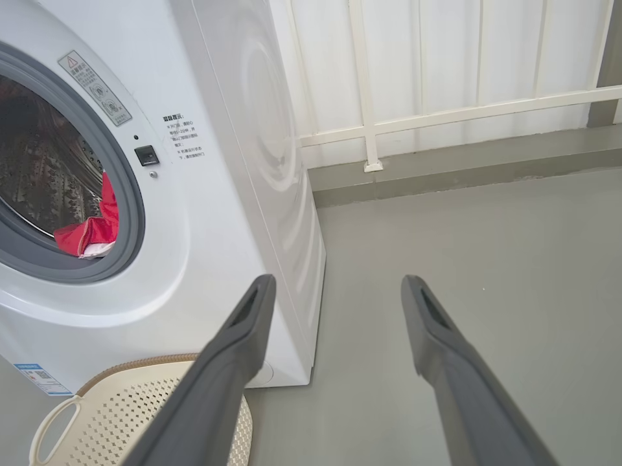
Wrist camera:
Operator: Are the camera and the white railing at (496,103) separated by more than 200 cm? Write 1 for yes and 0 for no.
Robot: 0
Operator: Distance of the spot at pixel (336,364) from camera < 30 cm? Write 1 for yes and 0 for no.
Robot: 0
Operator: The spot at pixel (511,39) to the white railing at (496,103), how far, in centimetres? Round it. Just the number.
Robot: 20
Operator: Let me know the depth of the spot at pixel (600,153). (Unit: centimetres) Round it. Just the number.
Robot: 100
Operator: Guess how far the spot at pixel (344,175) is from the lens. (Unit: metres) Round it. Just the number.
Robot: 1.29
